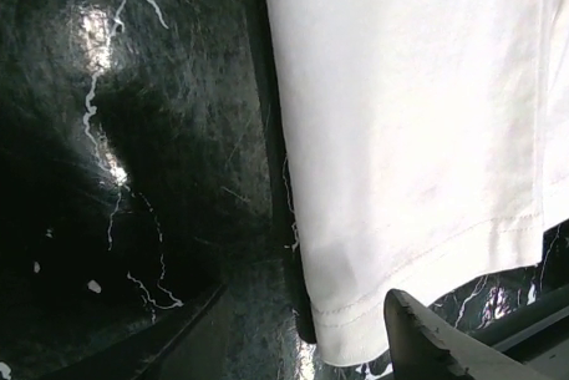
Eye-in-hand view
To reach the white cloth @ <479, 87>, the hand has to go right.
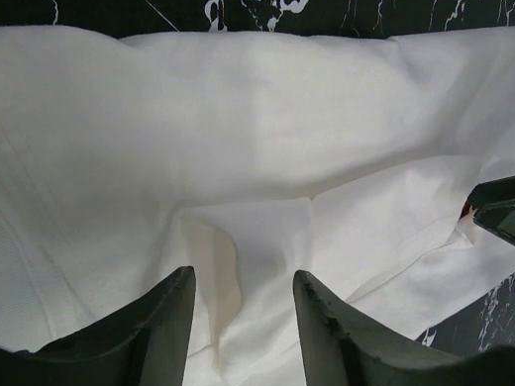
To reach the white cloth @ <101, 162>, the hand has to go left.
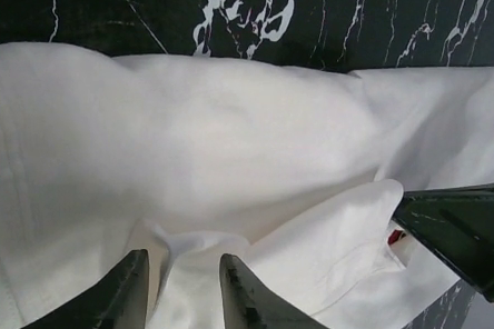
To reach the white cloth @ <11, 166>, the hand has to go left.
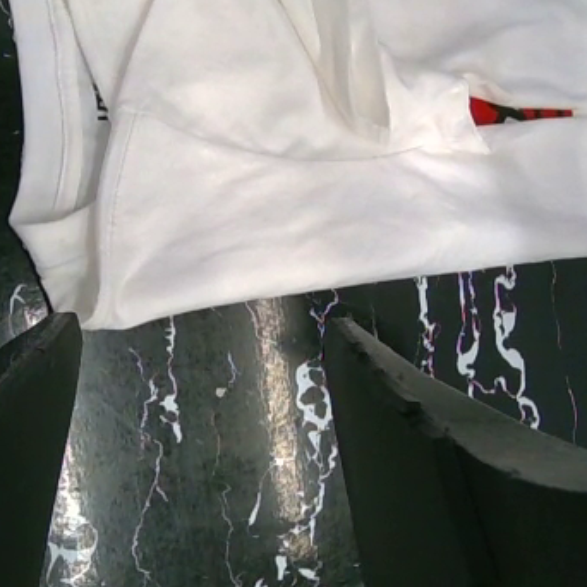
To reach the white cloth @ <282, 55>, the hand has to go right.
